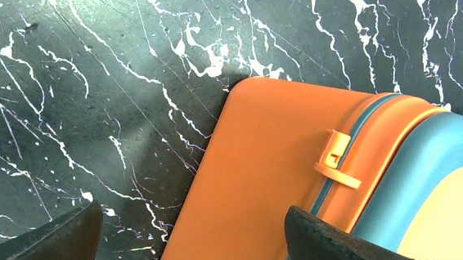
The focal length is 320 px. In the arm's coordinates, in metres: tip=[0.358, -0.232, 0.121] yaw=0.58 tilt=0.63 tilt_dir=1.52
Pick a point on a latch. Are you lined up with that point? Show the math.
Latch: pixel (338, 141)
Going straight down, the gripper lands at: (139, 147)
Gap right in the image ≈ 0.061 m
Gap up in the image ≈ 0.033 m
Image right, in the arm's axes = (cos(yaw), sin(yaw)) = (cos(0.58), sin(0.58)) = (0.836, 0.548)
Image up, in the arm's axes = (-sin(yaw), cos(yaw)) = (-0.548, 0.836)
Move = gap right × image right + gap up × image up = 0.061 × (0.836, 0.548) + 0.033 × (-0.548, 0.836) = (0.033, 0.061) m
New position = tip + move = (0.358, -0.232) + (0.033, 0.061) = (0.391, -0.171) m
Length of the move = √(0.033² + 0.061²) = 0.069 m
Lined up (within 0.02 m)? 0.069 ≥ 0.02, so no
